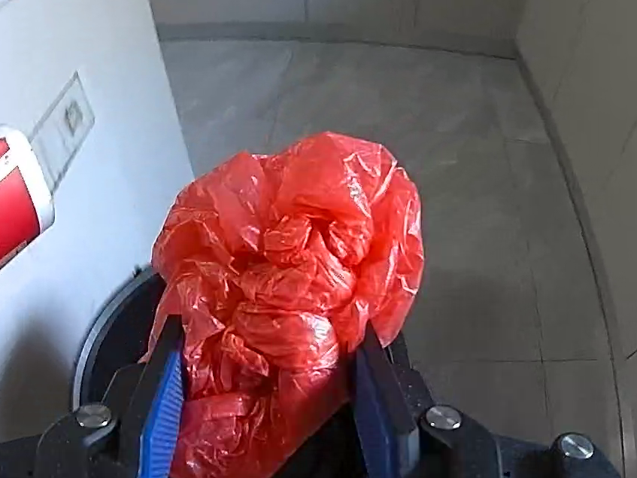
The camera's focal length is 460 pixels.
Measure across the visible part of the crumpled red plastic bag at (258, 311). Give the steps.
True size ≈ 6.1 cm
Edges: (157, 308), (406, 317)
Size in the image = √((406 - 157)² + (317 - 308)²) = 249 px
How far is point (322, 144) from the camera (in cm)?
12.0
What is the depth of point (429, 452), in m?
0.068
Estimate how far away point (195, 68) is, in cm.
174.0
